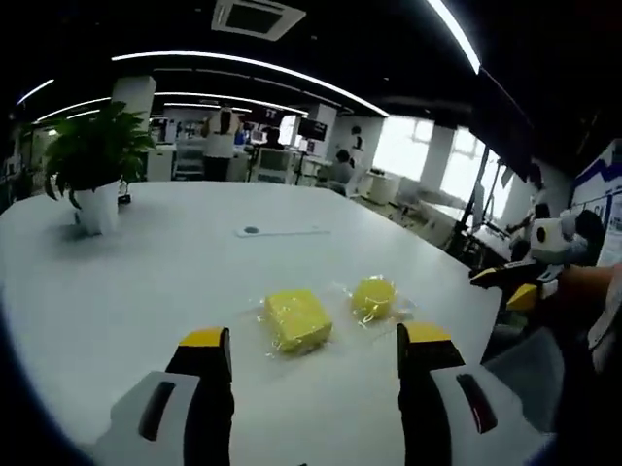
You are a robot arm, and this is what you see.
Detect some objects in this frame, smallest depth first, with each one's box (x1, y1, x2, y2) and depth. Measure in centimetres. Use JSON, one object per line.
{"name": "yellow square block", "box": [264, 289, 332, 352], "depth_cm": 25.6}
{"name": "yellow round object", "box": [352, 278, 396, 321], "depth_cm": 33.6}
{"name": "white desk", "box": [421, 201, 472, 227], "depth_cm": 199.0}
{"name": "office chair", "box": [250, 148, 294, 184], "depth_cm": 263.5}
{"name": "computer monitor", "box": [247, 108, 284, 127], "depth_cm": 309.9}
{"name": "computer monitor", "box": [251, 130, 266, 144], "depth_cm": 317.8}
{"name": "office chair", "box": [344, 166, 367, 198], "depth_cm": 328.8}
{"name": "computer monitor", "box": [297, 118, 328, 141], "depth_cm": 349.8}
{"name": "white desk", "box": [304, 155, 332, 166], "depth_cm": 380.8}

